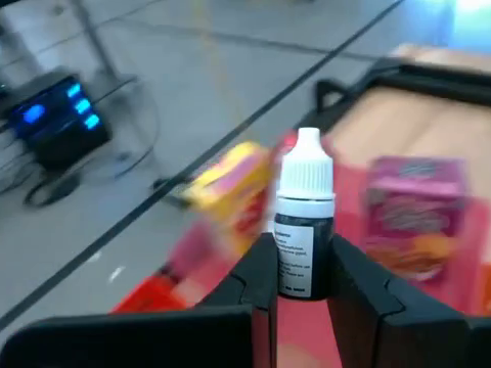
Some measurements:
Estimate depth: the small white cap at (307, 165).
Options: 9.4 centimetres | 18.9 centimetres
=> 9.4 centimetres
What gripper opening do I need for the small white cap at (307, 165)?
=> 1.5 centimetres
